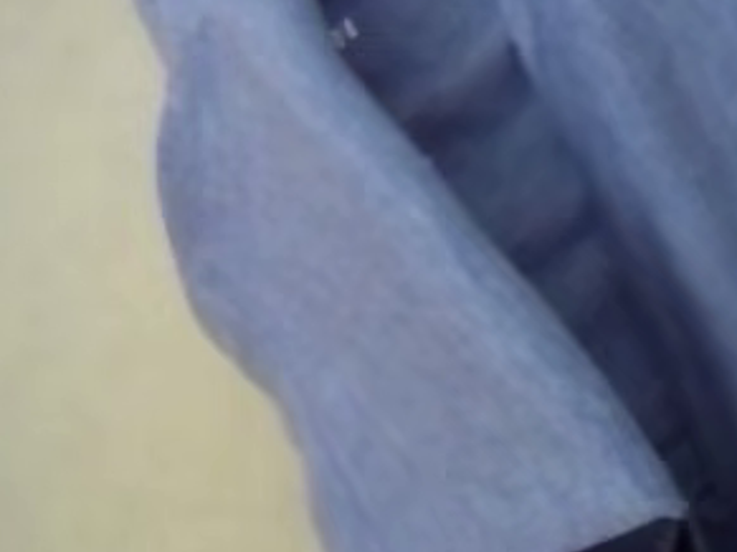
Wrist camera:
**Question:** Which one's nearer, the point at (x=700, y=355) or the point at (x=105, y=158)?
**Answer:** That's the point at (x=700, y=355).

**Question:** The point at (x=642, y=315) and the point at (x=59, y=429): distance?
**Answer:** 22.4 cm or so.

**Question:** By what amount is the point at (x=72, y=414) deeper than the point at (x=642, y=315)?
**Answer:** 11.5 cm behind.

